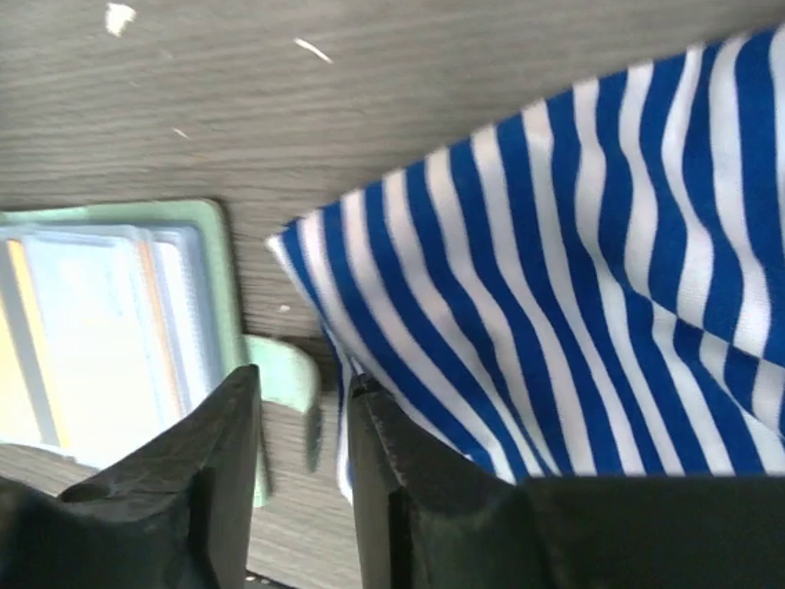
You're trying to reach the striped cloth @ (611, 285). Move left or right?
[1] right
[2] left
1
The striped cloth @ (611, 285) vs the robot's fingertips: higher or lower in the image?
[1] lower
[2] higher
2
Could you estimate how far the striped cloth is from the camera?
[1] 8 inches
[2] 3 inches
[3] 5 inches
3
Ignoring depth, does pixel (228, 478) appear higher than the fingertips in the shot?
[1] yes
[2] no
2
